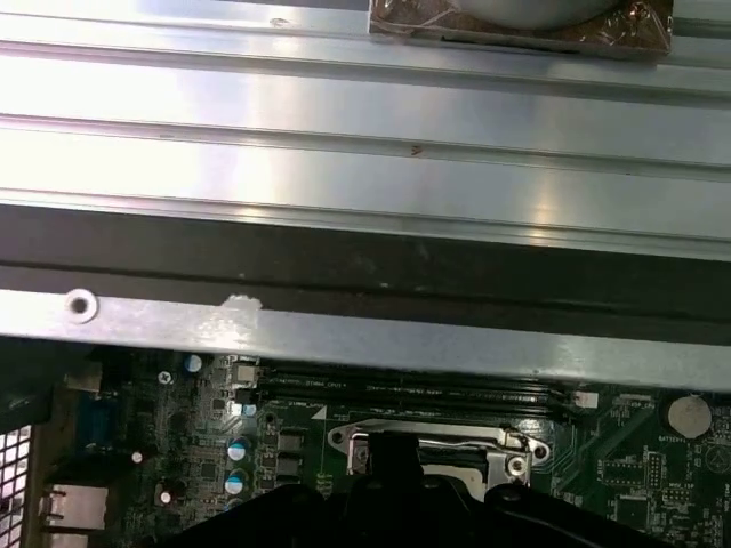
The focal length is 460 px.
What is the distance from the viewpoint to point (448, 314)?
0.208 ft

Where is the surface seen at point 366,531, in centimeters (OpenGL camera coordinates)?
(0.1, -5.1, -9.0)

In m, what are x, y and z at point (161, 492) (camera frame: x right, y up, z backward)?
(-0.088, -0.093, -0.196)

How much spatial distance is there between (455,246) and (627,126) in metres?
0.23

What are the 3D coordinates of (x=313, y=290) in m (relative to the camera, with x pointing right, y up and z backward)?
(-0.007, -0.002, -0.063)

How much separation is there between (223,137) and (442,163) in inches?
4.67

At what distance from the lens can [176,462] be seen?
207 mm

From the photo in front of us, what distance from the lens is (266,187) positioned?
0.790 ft

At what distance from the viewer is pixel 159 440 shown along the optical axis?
0.21 metres

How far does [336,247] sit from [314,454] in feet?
0.56

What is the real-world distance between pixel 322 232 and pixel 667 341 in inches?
2.01

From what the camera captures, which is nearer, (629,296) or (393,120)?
(629,296)

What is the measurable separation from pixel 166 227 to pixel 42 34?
257 millimetres

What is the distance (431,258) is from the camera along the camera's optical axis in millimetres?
62

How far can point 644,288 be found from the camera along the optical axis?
6.3cm

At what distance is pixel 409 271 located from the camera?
62mm

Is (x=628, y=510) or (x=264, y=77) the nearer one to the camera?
(x=628, y=510)

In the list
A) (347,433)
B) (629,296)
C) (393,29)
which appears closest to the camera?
(629,296)

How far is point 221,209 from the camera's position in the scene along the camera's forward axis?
24.0 centimetres

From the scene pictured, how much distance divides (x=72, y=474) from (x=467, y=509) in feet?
0.56

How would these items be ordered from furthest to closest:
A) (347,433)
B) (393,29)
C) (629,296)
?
(393,29) → (347,433) → (629,296)

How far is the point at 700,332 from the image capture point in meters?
0.06

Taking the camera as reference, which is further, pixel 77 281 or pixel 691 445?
pixel 691 445
